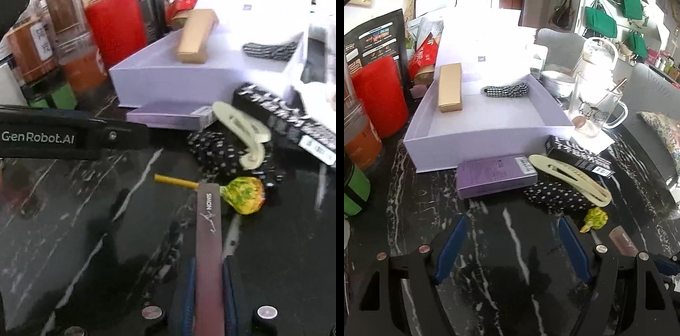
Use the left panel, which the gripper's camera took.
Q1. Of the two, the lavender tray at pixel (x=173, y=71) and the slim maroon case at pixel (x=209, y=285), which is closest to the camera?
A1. The slim maroon case

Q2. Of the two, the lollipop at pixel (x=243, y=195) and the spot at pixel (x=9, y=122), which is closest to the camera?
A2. The spot at pixel (x=9, y=122)

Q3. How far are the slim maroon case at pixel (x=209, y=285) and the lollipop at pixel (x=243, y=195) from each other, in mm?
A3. 80 mm

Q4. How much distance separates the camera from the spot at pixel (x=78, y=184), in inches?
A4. 9.9 in

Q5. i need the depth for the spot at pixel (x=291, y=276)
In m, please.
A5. 0.133 m

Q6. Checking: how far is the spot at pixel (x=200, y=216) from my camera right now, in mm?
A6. 126 mm

